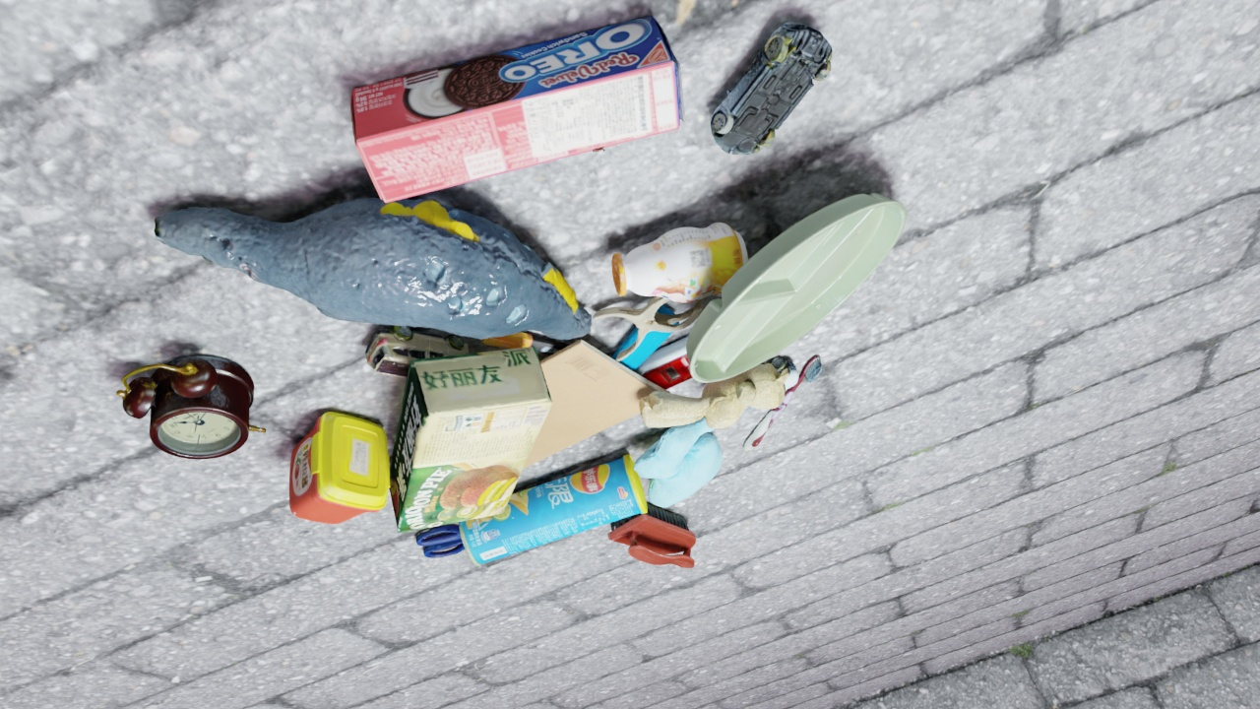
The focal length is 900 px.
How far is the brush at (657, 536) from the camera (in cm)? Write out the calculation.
Edge pixels: (608, 533), (694, 561)
Physical span across the view ≈ 11.9 cm
Span in pixels = √((694 − 608)² + (561 − 533)²) = 90 px
Distance from the camera = focal length × physical span / span in pixels = 900 × 11.9 / 90 = 119.0 cm
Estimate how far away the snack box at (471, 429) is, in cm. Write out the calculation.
Edge pixels: (468, 354), (468, 520)
Physical span across the view ≈ 15.6 cm
Span in pixels = 520 − 354 = 166 px
Distance from the camera = focal length × physical span / span in pixels = 900 × 15.6 / 166 = 84.6 cm
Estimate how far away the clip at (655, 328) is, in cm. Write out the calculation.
Edge pixels: (614, 347), (703, 308)
Physical span across the view ≈ 8.7 cm
Span in pixels = √((703 − 614)² + (347 − 308)²) = 97 px
Distance from the camera = focal length × physical span / span in pixels = 900 × 8.7 / 97 = 80.7 cm
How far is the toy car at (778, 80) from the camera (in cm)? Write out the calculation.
Edge pixels: (819, 31), (719, 146)
Physical span across the view ≈ 10.8 cm
Span in pixels = √((819 − 719)² + (146 − 31)²) = 152 px
Distance from the camera = focal length × physical span / span in pixels = 900 × 10.8 / 152 = 63.9 cm
